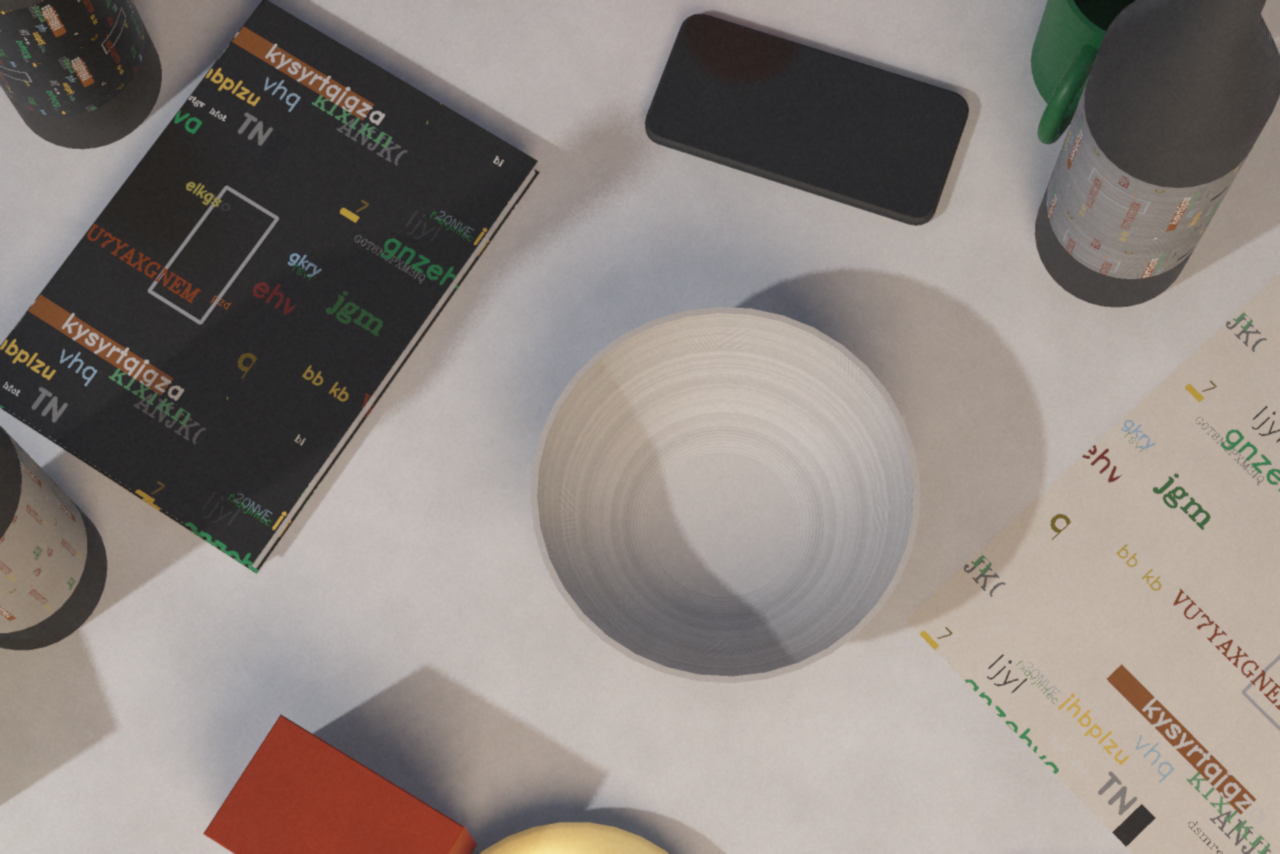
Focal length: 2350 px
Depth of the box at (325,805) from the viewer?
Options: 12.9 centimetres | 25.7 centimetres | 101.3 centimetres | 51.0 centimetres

101.3 centimetres

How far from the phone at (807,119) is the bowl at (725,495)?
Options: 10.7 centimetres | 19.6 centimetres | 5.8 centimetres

19.6 centimetres

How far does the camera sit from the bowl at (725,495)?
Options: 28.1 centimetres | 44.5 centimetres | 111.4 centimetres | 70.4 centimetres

111.4 centimetres

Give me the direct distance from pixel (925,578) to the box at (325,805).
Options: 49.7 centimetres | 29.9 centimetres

29.9 centimetres

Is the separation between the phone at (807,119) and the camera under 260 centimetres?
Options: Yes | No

Yes

